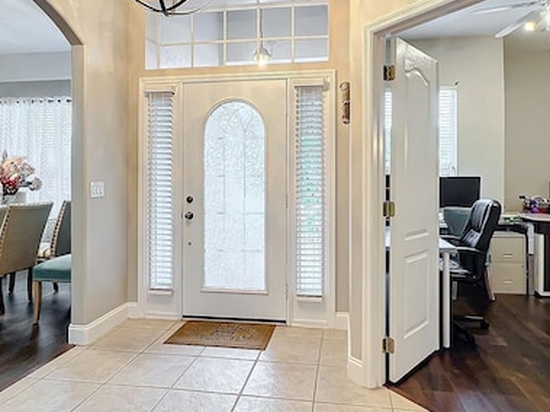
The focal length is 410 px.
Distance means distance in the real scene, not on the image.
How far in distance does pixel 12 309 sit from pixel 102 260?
145 cm

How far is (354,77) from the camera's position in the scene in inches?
98.7

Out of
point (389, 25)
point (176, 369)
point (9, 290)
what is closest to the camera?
point (389, 25)

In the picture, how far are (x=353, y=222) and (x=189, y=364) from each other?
1451 mm

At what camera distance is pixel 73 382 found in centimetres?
260

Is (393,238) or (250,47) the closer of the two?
(393,238)

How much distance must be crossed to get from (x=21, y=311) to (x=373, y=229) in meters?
3.48

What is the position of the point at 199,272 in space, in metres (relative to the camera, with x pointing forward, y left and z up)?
(3.63, 0.65, -0.56)

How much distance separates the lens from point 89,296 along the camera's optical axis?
10.5ft

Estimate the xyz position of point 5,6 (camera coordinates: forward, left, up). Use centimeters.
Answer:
(430, 284, 212)

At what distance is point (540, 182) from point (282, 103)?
13.7 feet

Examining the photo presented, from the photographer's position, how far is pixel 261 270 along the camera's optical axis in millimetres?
3555

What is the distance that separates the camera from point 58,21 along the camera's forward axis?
281 cm

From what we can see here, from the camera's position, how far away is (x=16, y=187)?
4.51m

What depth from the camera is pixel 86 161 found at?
3.07 m

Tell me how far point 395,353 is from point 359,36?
194 centimetres

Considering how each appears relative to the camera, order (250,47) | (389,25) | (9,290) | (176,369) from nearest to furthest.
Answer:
(389,25) < (176,369) < (250,47) < (9,290)

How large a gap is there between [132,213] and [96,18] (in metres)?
1.62

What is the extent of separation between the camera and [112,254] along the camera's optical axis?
348 centimetres

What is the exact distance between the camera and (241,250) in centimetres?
357

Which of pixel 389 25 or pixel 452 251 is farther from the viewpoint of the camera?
pixel 452 251

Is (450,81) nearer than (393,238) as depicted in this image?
No

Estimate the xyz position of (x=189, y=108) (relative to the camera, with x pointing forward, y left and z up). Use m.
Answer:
(3.52, 0.74, 0.86)
